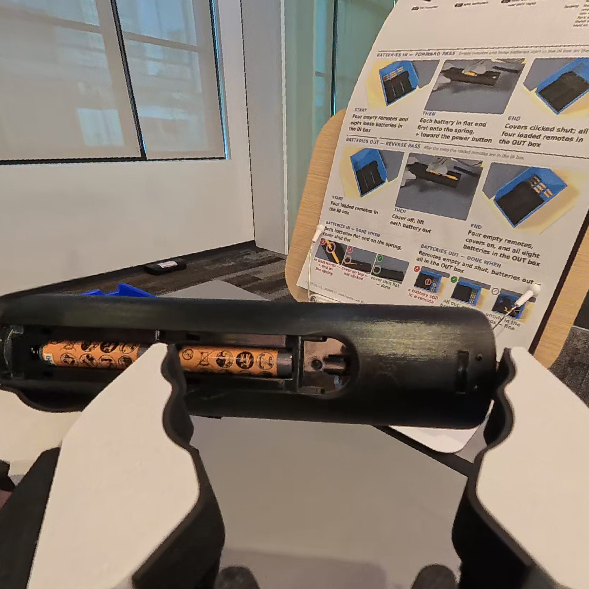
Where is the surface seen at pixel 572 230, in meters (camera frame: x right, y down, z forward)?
(0.241, -0.053, 0.323)

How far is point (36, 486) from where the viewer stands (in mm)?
76

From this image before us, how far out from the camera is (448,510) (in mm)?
346

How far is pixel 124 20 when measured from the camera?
2.956 m

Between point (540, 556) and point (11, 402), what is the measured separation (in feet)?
0.557

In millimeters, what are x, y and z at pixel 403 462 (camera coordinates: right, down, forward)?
(127, 193, 409)

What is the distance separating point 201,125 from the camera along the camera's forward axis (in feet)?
11.335

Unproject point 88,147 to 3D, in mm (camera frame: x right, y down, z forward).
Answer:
(-1277, -888, 2921)

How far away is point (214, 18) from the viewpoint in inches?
131.01

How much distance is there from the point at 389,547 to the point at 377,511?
0.040 meters

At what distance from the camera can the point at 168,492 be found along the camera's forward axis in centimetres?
7.2

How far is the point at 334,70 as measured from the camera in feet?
14.212

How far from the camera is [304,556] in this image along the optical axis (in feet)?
1.023

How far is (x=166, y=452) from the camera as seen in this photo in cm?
8.2

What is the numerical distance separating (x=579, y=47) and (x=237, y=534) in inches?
20.76
